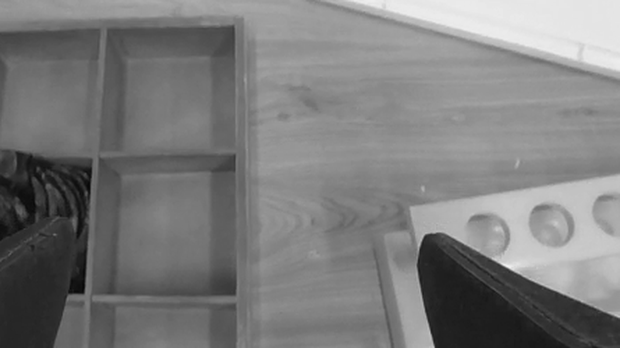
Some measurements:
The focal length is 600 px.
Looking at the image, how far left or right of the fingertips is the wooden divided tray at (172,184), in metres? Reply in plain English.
Looks like 0.051 m to the left.
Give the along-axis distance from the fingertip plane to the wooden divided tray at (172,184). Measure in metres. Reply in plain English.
Approx. 0.159 m.
